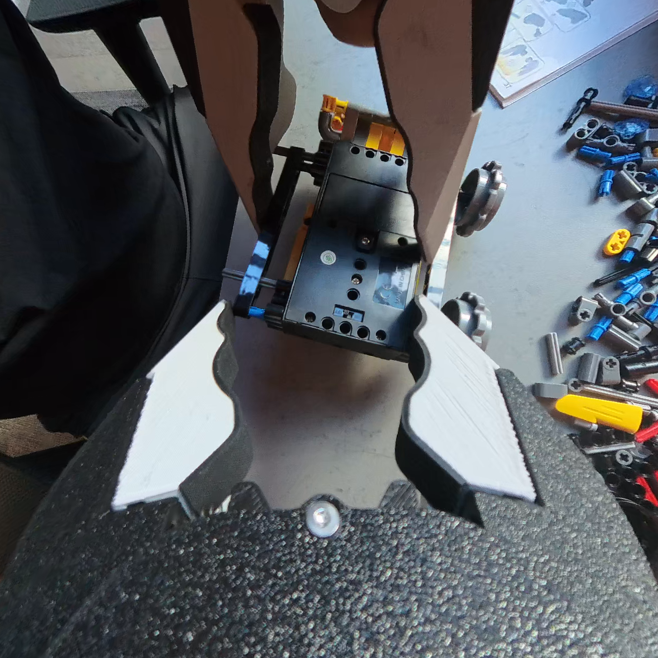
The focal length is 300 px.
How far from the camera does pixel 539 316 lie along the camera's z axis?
0.179 metres

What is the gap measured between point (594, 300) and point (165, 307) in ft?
1.165

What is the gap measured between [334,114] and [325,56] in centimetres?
10.3

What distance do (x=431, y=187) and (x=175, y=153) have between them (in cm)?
34.4

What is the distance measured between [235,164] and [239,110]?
0.070 ft

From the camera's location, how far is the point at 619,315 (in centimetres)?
16.5

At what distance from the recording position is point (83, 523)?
5.4cm

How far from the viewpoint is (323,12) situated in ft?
0.396

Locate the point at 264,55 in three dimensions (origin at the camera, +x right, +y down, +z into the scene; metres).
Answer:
(-0.023, -0.095, 0.103)

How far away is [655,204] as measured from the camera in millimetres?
172

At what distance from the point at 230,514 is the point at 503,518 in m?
0.050

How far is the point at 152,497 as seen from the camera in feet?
0.191

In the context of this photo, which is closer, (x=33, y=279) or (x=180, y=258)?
(x=33, y=279)

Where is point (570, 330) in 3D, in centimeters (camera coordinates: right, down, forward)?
(14.0, 0.1, 17.5)

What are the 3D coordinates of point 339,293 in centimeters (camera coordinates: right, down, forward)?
(0.5, -1.6, 13.6)

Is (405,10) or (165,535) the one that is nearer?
(165,535)

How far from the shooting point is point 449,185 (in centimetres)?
11.4

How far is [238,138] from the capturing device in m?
0.124

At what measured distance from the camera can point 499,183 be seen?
14.4 cm

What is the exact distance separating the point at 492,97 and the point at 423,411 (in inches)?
9.15

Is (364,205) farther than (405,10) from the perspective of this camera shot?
Yes

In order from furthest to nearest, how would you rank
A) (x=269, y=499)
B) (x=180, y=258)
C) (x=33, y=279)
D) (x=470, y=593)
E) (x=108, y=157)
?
(x=180, y=258) > (x=108, y=157) > (x=33, y=279) > (x=269, y=499) > (x=470, y=593)

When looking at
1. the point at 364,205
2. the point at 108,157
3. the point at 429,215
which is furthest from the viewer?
the point at 108,157
